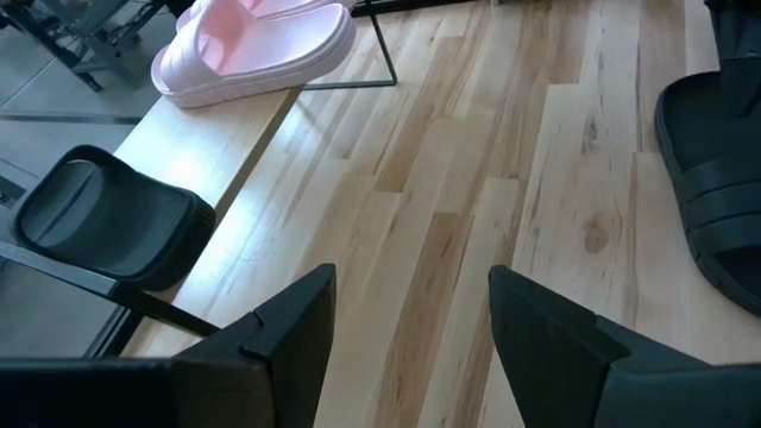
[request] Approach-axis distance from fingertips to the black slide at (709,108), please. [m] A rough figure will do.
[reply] 0.25 m.
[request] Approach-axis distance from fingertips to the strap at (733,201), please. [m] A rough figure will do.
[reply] 0.16 m.
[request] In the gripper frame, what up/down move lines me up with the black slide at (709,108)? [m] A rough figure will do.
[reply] Up by 0.03 m.
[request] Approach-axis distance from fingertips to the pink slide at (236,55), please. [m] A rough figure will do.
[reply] 0.31 m.
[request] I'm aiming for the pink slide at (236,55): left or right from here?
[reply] Left.
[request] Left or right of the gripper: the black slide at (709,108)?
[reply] Right.
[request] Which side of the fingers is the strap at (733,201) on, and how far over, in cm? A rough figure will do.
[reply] Right by 24 cm.
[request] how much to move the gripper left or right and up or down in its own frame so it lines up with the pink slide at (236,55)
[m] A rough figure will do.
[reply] Left by 0.16 m, up by 0.08 m.
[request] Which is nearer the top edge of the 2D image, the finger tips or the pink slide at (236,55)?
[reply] The pink slide at (236,55).
